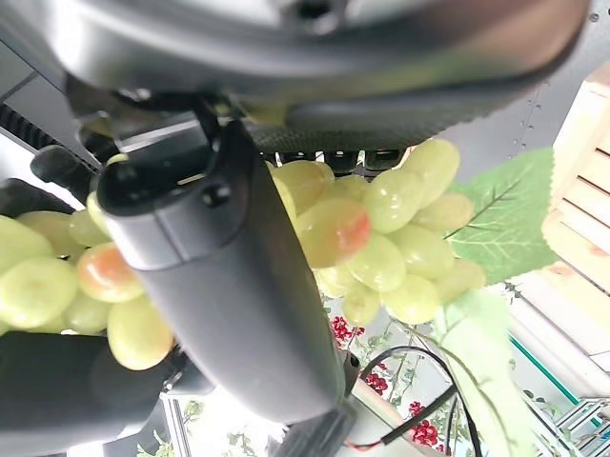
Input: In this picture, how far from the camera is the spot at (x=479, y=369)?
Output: 5 in
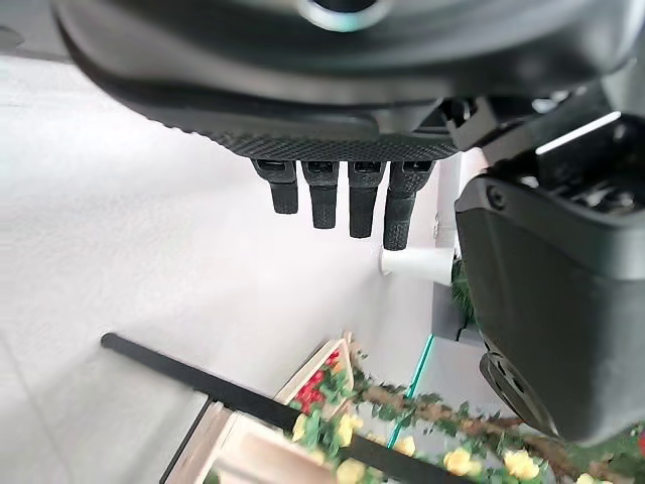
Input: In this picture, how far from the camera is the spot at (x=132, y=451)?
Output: 26 in
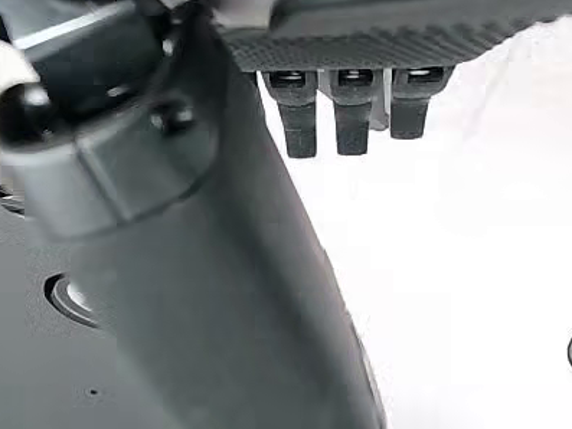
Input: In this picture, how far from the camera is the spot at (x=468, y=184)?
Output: 24 in
